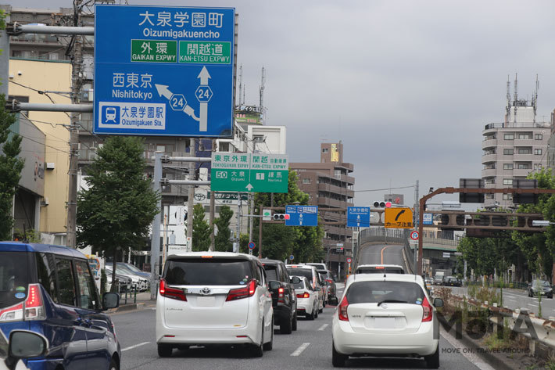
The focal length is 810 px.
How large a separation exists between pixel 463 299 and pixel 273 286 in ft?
23.5

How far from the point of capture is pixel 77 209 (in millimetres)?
35969

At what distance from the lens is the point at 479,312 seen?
1909 centimetres

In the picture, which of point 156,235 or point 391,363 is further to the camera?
point 156,235

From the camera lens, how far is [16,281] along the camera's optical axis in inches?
255

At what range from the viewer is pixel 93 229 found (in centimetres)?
3562

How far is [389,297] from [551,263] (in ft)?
216

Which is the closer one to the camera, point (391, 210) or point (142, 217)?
point (142, 217)

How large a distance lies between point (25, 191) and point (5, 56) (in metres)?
27.6

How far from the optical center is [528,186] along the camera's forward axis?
160ft

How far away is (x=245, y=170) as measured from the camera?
138 feet

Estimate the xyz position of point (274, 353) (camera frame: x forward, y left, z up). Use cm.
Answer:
(1544, 5, -321)

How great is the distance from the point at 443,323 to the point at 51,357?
67.6 ft

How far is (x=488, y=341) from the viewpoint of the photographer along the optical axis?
1608 centimetres

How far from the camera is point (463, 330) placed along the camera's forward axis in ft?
67.4

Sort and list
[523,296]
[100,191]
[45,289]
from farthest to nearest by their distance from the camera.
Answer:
[523,296] > [100,191] > [45,289]

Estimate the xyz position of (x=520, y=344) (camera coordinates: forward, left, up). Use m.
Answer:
(14.05, -4.21, -2.76)

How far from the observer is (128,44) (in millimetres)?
19875

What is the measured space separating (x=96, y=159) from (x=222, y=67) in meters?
16.9

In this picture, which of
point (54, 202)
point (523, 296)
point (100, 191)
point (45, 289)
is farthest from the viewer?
point (523, 296)

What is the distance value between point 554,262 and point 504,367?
210 ft

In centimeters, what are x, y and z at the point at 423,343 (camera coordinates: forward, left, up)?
(1278, -229, -249)

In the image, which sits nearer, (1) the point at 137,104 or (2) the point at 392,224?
(1) the point at 137,104
